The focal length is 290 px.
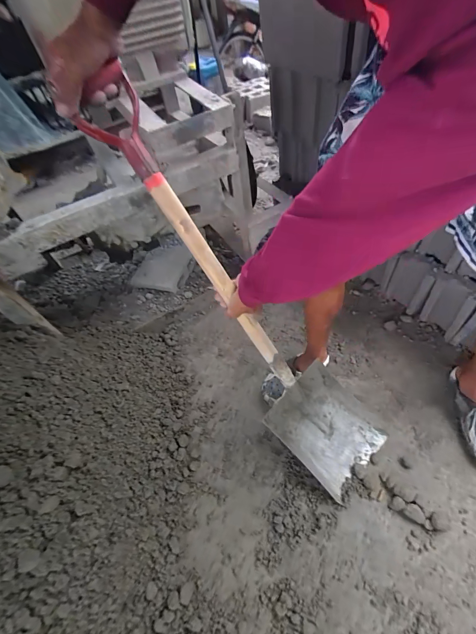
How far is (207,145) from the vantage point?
3.561 feet

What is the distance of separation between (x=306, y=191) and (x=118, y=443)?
778 mm

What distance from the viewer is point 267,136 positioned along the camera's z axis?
89.35 inches

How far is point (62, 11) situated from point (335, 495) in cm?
137.3

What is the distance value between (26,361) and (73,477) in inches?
13.27

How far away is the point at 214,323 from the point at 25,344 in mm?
609

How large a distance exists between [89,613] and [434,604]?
0.722m

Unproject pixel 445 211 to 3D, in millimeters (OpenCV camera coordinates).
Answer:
(141, -72, 194)

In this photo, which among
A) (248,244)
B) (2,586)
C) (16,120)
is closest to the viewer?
(2,586)

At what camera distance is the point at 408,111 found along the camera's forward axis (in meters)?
0.158

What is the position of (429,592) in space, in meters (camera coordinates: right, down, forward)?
(0.411, 0.593, 0.615)

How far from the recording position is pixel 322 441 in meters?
0.776

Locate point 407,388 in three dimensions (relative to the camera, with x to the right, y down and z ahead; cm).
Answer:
(52.3, 22.1, 88.2)

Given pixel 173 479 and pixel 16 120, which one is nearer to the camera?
pixel 173 479

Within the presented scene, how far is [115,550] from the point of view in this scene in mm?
657

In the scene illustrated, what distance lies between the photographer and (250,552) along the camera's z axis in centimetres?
68.9

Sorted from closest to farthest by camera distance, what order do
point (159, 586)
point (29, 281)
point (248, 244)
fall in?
point (159, 586)
point (248, 244)
point (29, 281)

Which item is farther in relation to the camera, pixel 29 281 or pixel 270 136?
pixel 270 136

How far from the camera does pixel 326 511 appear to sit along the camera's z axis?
713 mm

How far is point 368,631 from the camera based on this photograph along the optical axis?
589 mm

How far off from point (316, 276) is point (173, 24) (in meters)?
0.943

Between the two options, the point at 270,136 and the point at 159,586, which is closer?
the point at 159,586

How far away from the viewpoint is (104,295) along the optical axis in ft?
4.210
